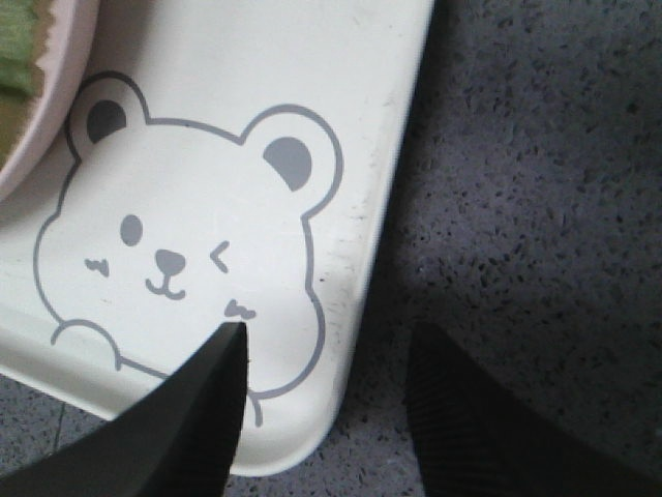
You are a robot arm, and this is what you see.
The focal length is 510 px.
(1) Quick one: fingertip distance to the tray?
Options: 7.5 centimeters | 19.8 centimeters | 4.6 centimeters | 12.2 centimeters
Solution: 7.5 centimeters
